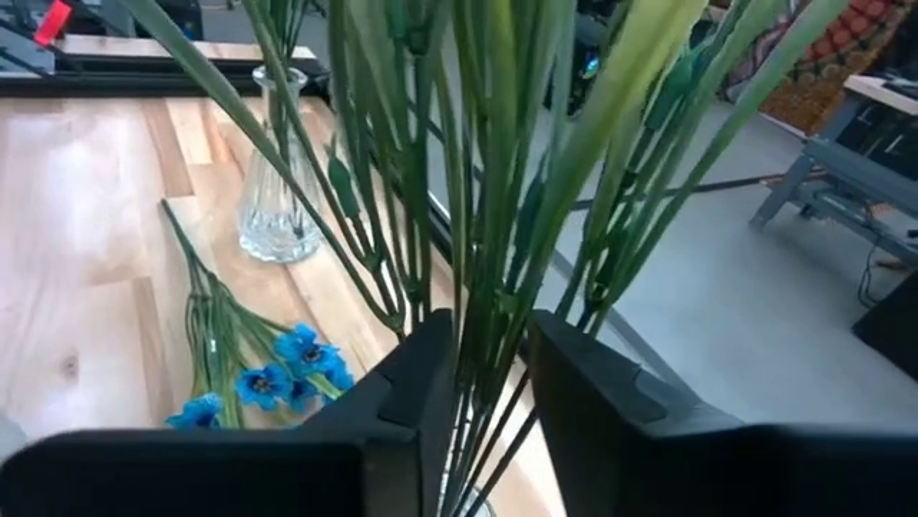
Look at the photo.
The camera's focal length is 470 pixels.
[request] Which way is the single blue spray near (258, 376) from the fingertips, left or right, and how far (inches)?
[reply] My estimate is 4.8 in to the left.
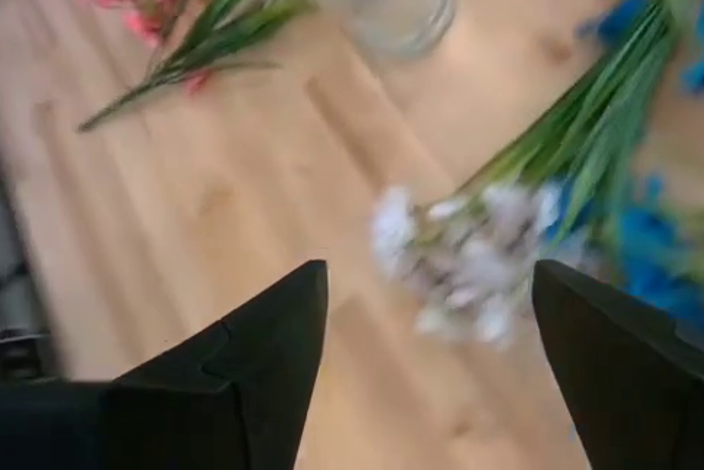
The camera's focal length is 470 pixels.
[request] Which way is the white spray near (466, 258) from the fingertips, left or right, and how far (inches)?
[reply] My estimate is 0.8 in to the right.
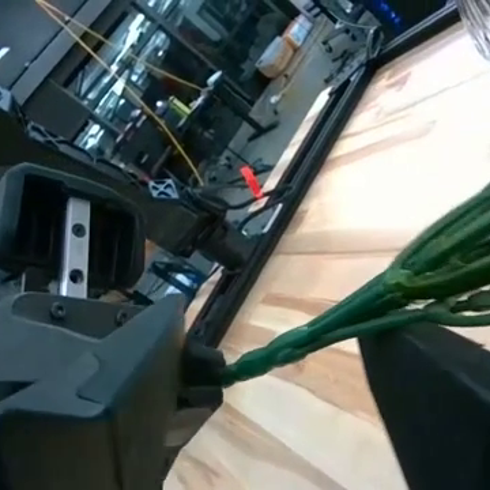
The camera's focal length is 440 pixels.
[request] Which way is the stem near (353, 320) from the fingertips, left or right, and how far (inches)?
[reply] My estimate is 0.6 in to the right.
